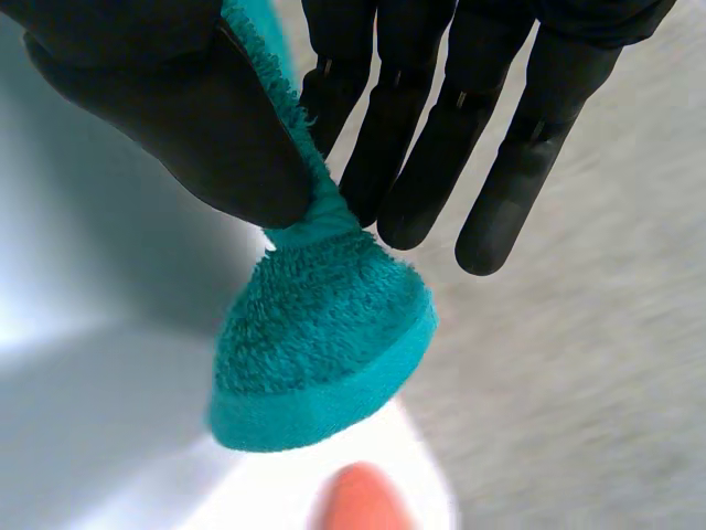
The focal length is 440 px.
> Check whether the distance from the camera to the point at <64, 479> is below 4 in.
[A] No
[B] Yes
A
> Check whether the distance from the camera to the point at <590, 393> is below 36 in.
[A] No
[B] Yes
B
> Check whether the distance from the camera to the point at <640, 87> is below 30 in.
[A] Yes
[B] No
A
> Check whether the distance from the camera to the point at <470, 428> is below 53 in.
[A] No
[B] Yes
B
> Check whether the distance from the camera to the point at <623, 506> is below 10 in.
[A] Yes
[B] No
B
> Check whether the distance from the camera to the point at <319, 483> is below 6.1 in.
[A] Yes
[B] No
B
